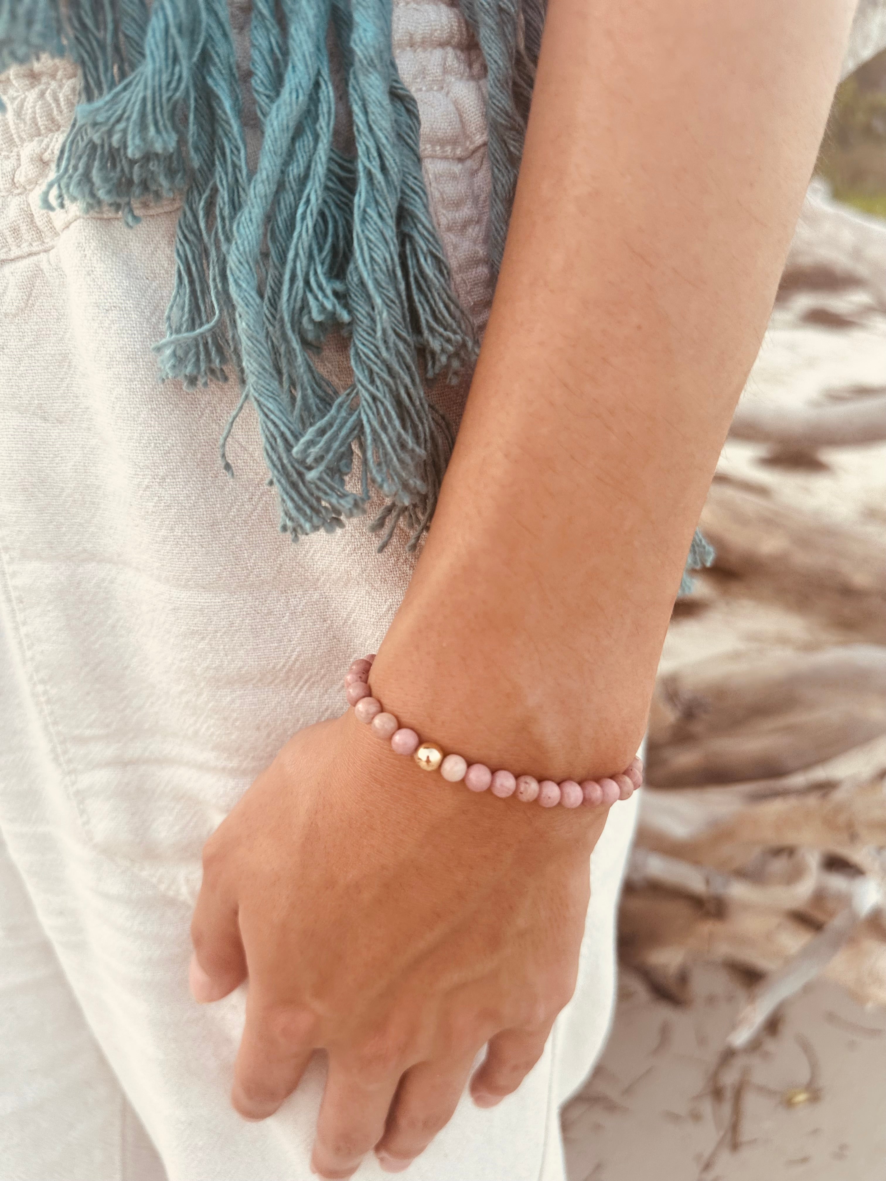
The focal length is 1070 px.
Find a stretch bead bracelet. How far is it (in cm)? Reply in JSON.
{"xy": [480, 771], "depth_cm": 21.3}
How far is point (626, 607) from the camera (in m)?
0.214
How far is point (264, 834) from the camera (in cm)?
23.5
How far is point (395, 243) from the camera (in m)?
0.219
